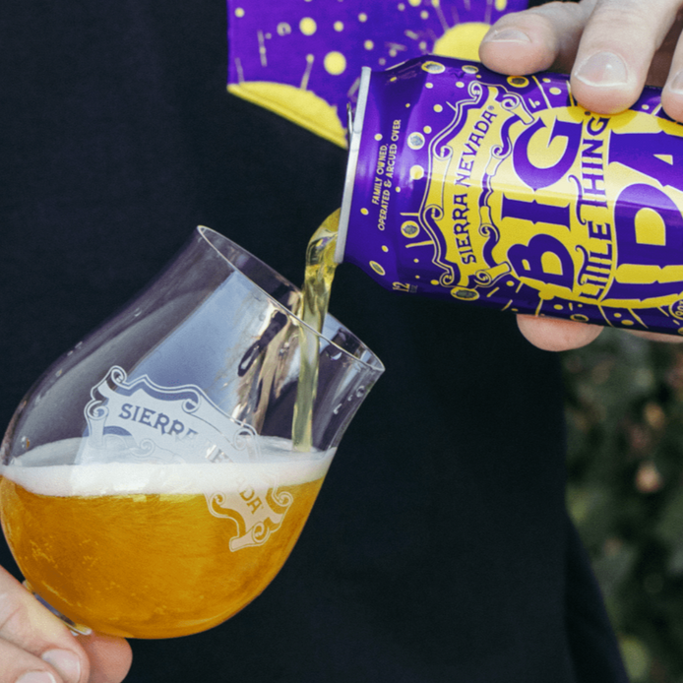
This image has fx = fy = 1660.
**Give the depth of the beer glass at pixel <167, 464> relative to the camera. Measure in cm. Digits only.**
43.1

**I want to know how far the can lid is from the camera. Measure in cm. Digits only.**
46.9

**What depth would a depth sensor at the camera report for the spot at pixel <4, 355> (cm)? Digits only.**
52.1

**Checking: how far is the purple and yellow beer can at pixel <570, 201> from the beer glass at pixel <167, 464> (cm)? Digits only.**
13.2

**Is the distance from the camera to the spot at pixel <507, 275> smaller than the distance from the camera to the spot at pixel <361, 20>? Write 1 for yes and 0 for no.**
1

